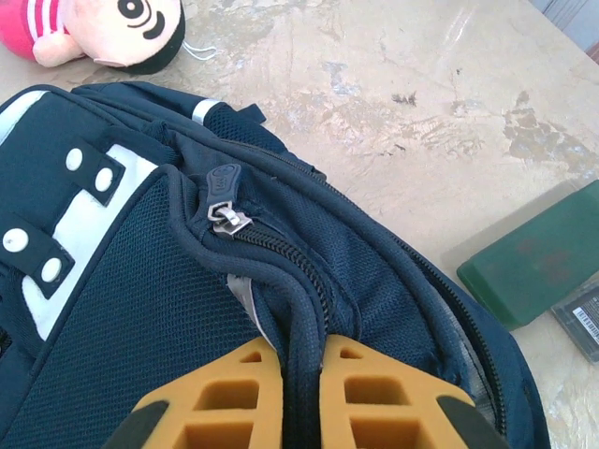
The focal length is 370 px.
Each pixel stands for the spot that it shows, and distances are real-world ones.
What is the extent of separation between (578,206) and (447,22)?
12.41 inches

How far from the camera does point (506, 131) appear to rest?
428 millimetres

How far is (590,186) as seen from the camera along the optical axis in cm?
37.1

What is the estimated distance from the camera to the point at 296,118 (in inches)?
15.61

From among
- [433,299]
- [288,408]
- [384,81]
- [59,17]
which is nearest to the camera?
[288,408]

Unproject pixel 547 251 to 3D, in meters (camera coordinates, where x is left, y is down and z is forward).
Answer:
(-0.234, 0.027, 0.336)

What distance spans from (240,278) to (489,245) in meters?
0.31

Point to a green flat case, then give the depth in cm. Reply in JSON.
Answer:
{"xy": [537, 253], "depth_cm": 33.3}

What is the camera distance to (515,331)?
31.7 cm

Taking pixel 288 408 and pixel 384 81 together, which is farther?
pixel 384 81

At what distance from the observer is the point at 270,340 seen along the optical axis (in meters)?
0.08

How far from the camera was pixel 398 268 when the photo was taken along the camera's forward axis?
0.10m

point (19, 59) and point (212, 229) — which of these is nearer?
point (212, 229)

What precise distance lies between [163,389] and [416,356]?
6.2cm

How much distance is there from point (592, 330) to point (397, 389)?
0.35m

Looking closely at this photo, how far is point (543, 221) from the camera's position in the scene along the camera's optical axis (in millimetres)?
350

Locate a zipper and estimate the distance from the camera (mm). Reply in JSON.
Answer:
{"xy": [228, 220], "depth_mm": 108}

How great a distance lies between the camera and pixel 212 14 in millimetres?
458

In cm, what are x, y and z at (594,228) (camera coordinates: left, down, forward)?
(-29.1, 0.6, 35.1)
